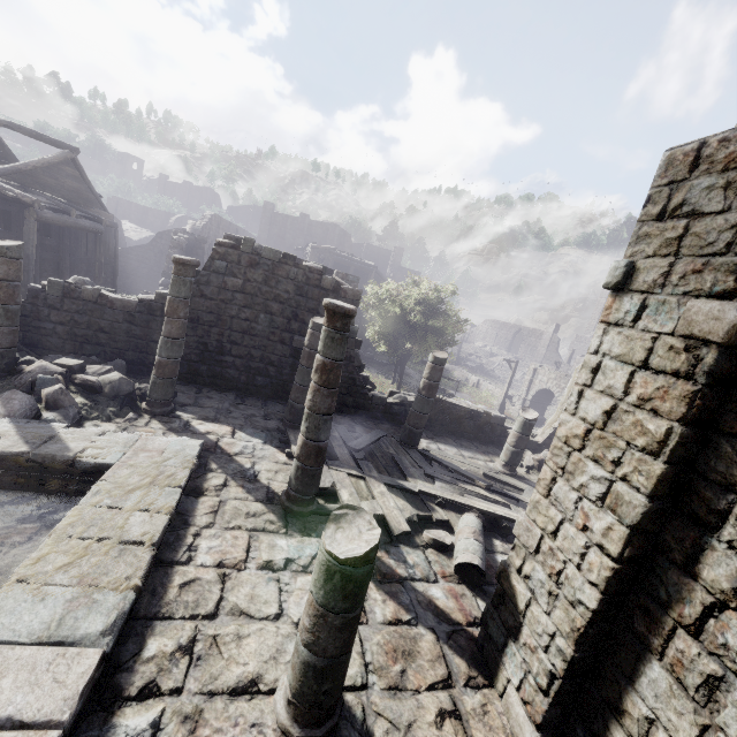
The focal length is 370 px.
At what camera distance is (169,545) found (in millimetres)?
5387

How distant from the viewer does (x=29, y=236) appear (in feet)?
52.5

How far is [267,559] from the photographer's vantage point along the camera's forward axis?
5664mm

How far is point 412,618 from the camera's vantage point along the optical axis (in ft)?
17.6

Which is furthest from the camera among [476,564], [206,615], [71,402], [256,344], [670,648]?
[256,344]

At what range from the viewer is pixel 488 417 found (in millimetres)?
14617

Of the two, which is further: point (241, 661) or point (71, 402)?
point (71, 402)

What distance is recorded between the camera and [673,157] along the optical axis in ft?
12.0

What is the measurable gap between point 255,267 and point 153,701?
10330 mm

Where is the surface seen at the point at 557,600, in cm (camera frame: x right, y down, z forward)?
(206, 252, 400)

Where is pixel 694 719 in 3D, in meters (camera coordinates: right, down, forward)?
(2.61, 2.81, 2.95)

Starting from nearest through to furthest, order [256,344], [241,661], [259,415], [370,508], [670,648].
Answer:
1. [670,648]
2. [241,661]
3. [370,508]
4. [259,415]
5. [256,344]

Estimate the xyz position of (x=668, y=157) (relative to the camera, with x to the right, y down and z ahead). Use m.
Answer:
(3.02, -2.13, 3.71)

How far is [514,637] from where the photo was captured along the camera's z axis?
4.52m

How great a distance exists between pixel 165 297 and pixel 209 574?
28.6 ft

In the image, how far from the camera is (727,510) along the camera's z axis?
300 cm

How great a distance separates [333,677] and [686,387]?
417 centimetres

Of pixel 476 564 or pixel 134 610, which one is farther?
pixel 476 564

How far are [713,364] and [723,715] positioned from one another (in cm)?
267

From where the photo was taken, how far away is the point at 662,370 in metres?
3.38

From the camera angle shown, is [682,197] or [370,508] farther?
[370,508]

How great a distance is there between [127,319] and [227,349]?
2.95 meters

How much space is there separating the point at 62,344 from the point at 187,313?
492cm
